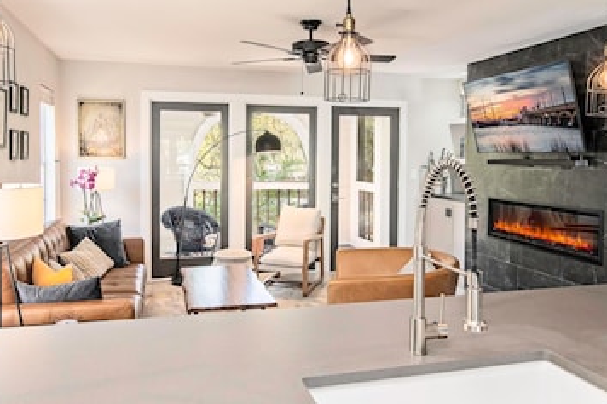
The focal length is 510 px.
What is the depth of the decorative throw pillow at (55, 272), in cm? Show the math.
Edge pixels: (32, 271), (73, 271)
True size ~ 26.2 cm
Apparent size = 73 - 32 = 41 px
Depth = focal length * true size / apparent size = 510 * 26.2 / 41 = 325.9 cm
